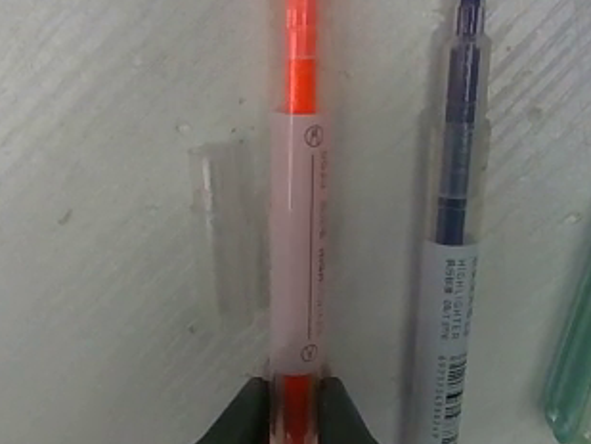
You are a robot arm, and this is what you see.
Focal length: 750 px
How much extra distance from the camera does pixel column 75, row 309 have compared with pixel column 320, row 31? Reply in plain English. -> Pixel column 75, row 309 sits deeper in the scene than pixel column 320, row 31, by 2.1 centimeters.
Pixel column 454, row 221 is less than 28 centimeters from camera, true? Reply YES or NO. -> YES
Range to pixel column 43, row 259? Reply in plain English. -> Pixel column 43, row 259 is at a depth of 14.3 centimeters.
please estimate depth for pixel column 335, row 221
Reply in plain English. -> The range from the camera to pixel column 335, row 221 is 13.7 centimeters.
